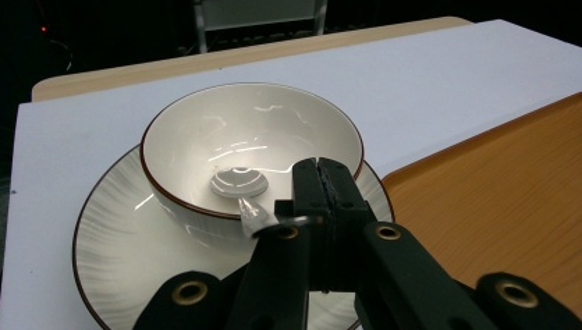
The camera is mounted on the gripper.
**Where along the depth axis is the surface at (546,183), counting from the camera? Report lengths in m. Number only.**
0.259

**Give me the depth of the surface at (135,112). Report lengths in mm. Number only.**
296

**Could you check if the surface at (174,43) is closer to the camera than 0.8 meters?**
nope

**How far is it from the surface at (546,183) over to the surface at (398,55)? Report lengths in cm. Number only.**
26.4

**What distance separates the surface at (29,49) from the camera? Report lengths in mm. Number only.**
967

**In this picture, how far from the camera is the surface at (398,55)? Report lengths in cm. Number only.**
44.4

